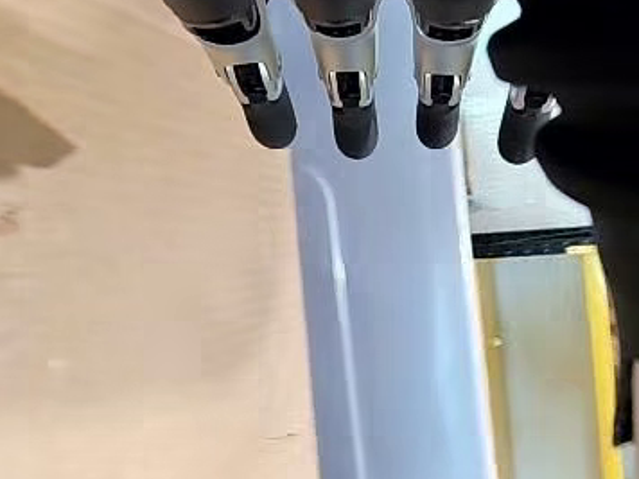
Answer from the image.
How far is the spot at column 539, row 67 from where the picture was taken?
Looks like 61 mm.

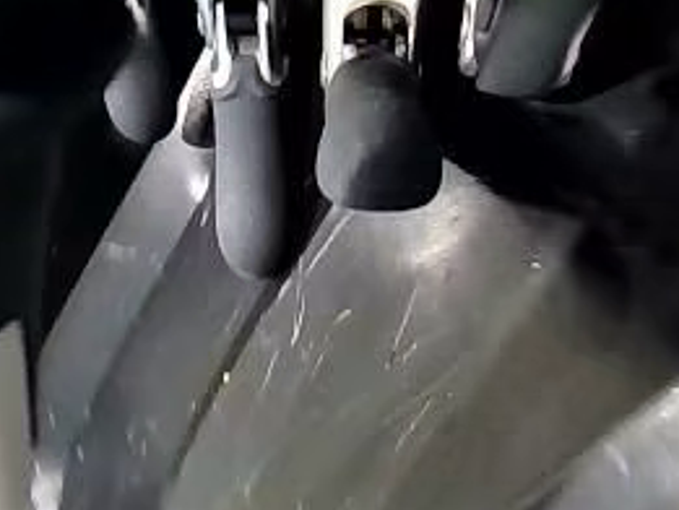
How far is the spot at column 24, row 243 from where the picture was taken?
Looks like 70 mm.

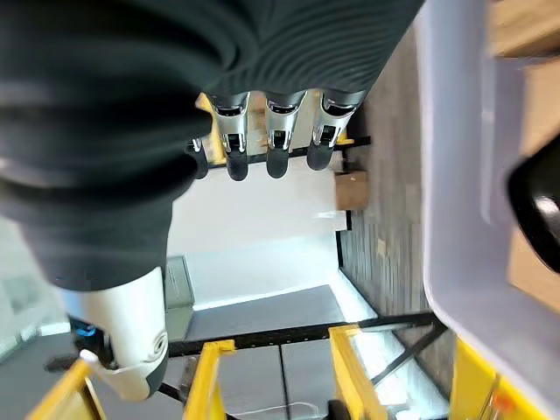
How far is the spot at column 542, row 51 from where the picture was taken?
Looks like 282 mm.

